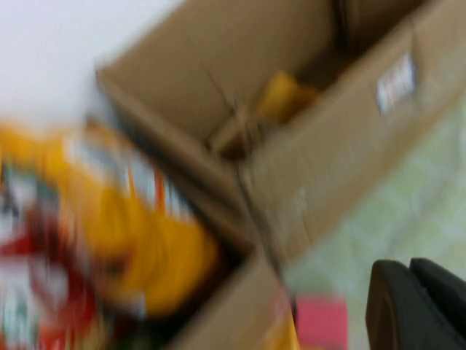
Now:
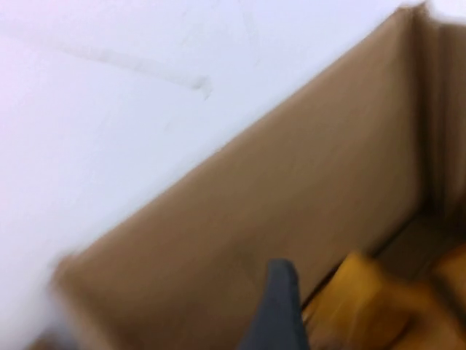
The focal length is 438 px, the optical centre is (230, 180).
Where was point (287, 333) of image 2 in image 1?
on the gripper
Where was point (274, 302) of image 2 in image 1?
on the gripper
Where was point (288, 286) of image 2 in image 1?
on the gripper
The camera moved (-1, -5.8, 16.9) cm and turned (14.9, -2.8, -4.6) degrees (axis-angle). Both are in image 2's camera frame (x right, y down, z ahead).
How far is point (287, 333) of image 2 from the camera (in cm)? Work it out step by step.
In image 1: it moves with the camera, so can't triangulate
Depth ≈ 7.6 cm
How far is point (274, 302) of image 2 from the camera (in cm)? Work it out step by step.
In image 1: it moves with the camera, so can't triangulate
Depth ≈ 8.7 cm
